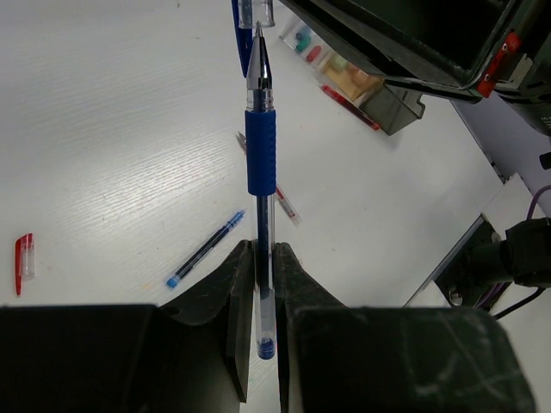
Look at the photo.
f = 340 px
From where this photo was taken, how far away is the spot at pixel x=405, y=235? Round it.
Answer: 20 in
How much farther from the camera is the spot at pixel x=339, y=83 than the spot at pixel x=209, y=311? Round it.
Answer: 18 in
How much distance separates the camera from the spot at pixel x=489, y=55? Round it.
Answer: 4 in
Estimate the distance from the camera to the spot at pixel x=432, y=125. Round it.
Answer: 25 in
